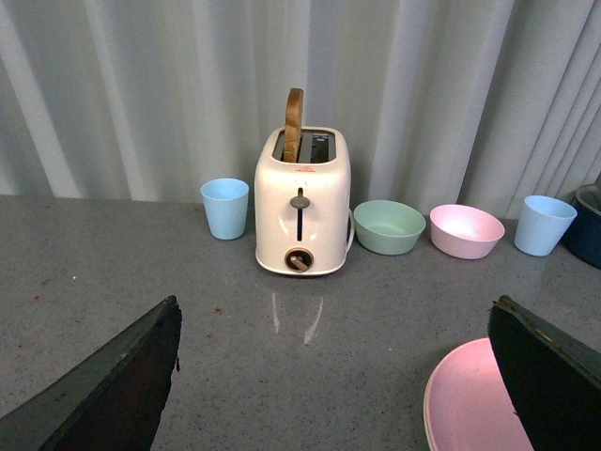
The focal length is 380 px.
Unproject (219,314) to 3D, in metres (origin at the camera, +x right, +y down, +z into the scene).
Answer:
(-0.106, 0.109, 0.492)

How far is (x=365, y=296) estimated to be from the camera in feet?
1.74

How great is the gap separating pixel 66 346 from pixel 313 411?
29.9cm

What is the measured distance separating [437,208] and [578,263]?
24.2 centimetres

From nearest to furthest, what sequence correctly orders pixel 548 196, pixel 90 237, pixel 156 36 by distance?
pixel 156 36 → pixel 90 237 → pixel 548 196

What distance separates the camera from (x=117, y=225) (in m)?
0.68

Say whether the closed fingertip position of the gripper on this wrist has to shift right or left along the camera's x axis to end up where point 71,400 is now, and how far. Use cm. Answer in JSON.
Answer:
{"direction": "left", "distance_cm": 4.7}

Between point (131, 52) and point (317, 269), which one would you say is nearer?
point (317, 269)

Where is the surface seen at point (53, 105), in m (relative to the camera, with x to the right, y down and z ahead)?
(-0.431, -0.219, 0.649)

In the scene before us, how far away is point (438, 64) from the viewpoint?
600mm

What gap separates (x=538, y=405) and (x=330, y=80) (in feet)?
2.07

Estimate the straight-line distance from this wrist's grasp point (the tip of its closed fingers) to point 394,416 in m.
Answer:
0.33

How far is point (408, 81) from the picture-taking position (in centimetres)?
60.5

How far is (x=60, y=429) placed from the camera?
57 mm

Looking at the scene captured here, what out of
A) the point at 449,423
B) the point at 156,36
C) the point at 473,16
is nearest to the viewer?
the point at 449,423

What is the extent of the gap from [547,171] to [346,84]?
1.297 feet

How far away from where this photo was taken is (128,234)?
652mm

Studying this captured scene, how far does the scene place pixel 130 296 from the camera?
20.32 inches

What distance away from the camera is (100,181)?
75.8cm

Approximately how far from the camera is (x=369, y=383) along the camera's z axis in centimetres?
40.6

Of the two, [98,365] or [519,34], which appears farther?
[519,34]

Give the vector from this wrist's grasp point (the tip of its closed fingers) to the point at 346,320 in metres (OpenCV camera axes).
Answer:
(0.052, 0.096, 0.387)

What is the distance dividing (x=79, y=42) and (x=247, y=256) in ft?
1.46

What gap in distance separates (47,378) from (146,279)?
0.18m

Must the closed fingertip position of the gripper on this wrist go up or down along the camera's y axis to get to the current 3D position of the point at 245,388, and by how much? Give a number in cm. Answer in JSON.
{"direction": "down", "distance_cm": 14.6}

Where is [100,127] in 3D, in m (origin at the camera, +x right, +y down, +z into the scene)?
(-0.373, -0.193, 0.693)
